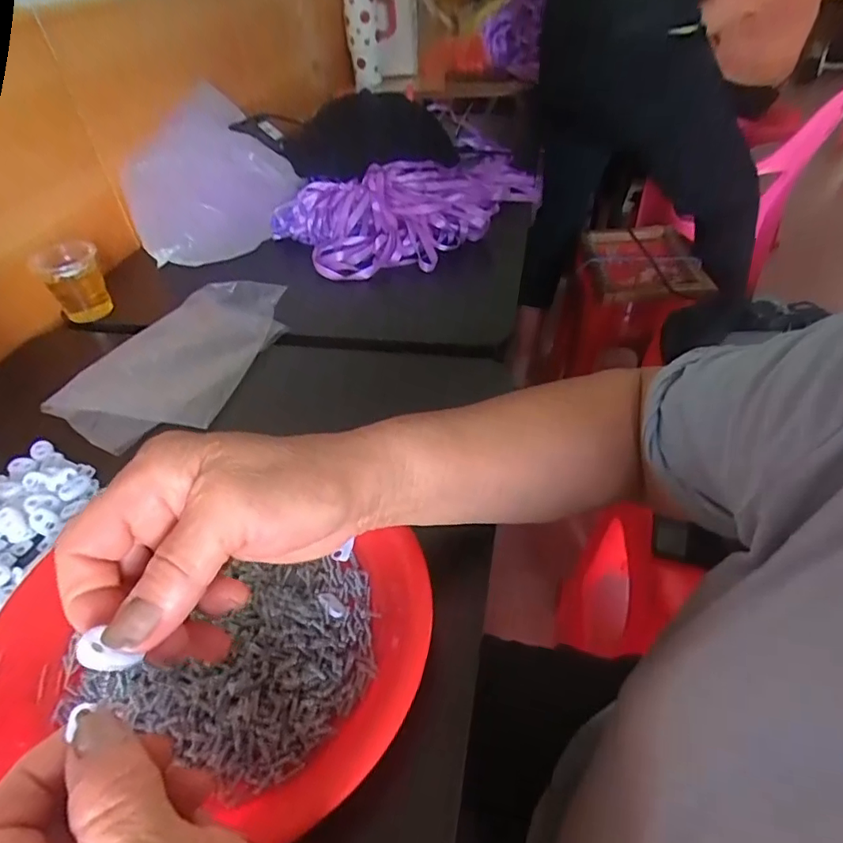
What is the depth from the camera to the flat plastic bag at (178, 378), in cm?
50.7
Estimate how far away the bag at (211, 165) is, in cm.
64.9
